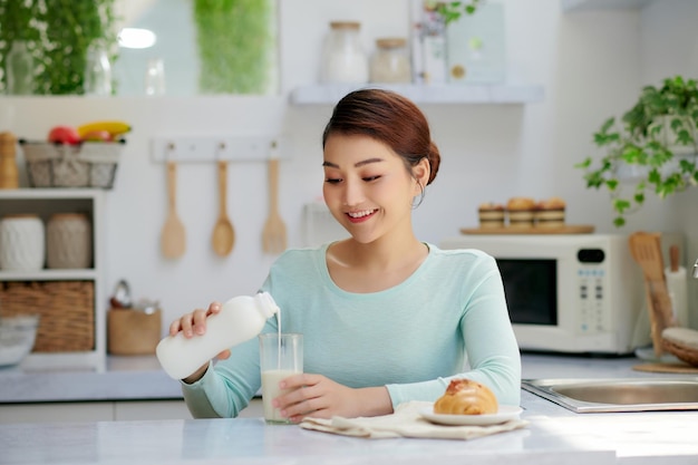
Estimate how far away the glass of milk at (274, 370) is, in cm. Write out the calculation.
Endpoints: (280, 334), (283, 423)
True size ≈ 13.0 cm
Size in pixels = √((283 - 280)² + (423 - 334)²) = 89 px
Focal length ≈ 1070 px
Depth = focal length · true size / size in pixels = 1070 · 13.0 / 89 = 156.3 cm
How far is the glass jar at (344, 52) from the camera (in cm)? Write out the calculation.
Endpoints: (343, 21), (343, 83)
True size ≈ 18.9 cm
Size in pixels = 83 - 21 = 62 px
Depth = focal length · true size / size in pixels = 1070 · 18.9 / 62 = 326.2 cm
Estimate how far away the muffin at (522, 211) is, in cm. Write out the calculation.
Endpoints: (505, 207), (535, 207)
True size ≈ 8.7 cm
Size in pixels = 535 - 505 = 30 px
Depth = focal length · true size / size in pixels = 1070 · 8.7 / 30 = 310.3 cm
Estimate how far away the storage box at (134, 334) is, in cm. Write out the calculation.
Endpoints: (107, 331), (161, 331)
True size ≈ 15.5 cm
Size in pixels = 161 - 107 = 54 px
Depth = focal length · true size / size in pixels = 1070 · 15.5 / 54 = 307.1 cm
